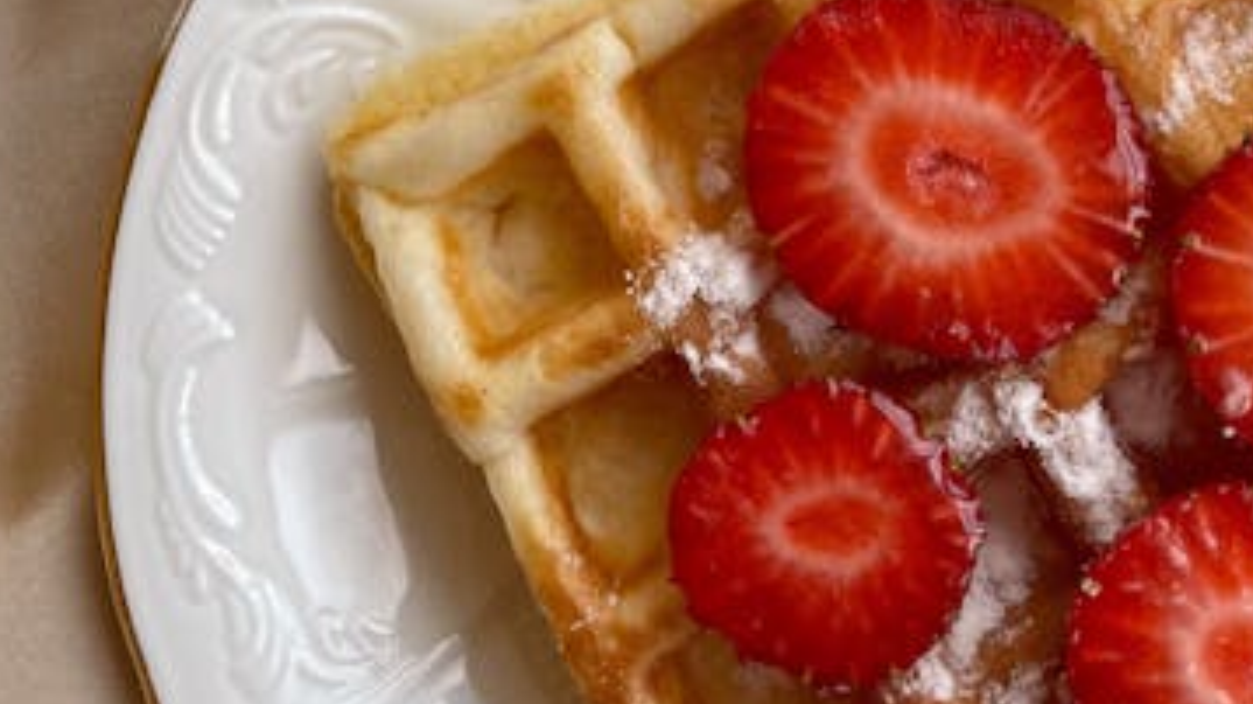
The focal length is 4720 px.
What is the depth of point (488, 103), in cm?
40.3
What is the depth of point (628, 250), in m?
0.397
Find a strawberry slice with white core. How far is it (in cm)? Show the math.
Pixel: (946, 169)
Opposite edges: (764, 71), (1125, 267)
Size in the image = √((1125 - 764)² + (267 - 71)²) = 411 px
Real size ≈ 3.4 cm
Distance from the camera = focal length · real size / size in the image = 4720 · 3.4 / 411 = 39.0 cm
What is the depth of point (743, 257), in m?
0.399
